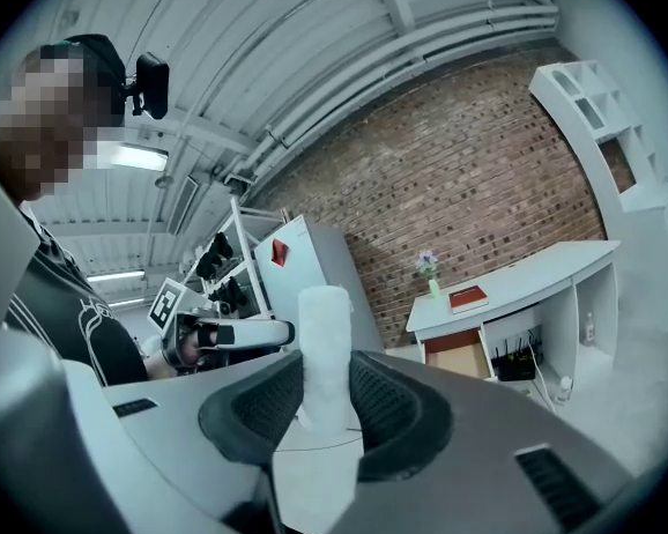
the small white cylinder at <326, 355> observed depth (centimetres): 10.2
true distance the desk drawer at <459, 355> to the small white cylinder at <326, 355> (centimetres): 102.2
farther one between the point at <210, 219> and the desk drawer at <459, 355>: point at <210, 219>
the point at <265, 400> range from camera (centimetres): 6.8
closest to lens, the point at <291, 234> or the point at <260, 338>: point at <260, 338>
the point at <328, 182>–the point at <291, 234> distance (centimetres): 89.4
